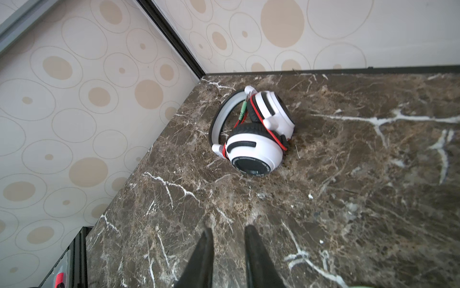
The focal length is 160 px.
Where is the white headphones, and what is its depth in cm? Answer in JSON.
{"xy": [254, 146], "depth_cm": 24.2}
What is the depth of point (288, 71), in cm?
42.5
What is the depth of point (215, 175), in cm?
37.4
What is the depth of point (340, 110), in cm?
29.0
